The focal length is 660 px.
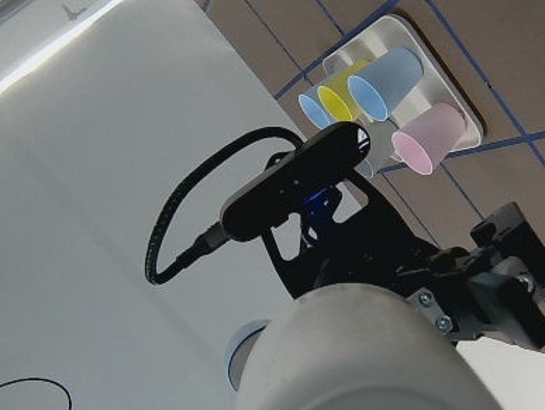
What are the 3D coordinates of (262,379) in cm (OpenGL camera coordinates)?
(-0.2, -3.9, -14.6)

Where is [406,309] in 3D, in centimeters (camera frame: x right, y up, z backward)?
(3.6, -2.8, -17.1)

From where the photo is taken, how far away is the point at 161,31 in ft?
7.772

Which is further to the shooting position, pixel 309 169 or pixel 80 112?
pixel 80 112

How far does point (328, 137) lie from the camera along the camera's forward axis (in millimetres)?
331

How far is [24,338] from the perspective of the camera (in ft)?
7.467

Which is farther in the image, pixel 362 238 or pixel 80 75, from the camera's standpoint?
pixel 80 75

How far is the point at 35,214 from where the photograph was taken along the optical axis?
228.5cm

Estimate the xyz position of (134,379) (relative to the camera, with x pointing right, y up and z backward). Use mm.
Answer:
(-490, -622, -2342)

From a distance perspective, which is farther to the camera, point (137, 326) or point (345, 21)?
point (137, 326)

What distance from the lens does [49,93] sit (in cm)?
229.4

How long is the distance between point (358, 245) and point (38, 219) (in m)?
2.140

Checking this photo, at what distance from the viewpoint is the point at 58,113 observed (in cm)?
230.0

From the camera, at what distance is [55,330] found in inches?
90.37

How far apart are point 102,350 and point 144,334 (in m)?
0.152

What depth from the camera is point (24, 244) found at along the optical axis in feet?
7.473

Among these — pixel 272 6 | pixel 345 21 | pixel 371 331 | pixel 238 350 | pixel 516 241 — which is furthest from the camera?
pixel 272 6

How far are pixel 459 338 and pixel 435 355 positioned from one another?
0.129 metres

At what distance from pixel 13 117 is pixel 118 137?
0.343 metres

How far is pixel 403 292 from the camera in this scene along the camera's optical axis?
27.7cm

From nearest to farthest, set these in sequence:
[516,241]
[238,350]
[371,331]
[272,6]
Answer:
[371,331]
[516,241]
[238,350]
[272,6]

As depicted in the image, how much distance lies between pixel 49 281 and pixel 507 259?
2.236m

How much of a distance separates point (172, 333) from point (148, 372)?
0.162 meters
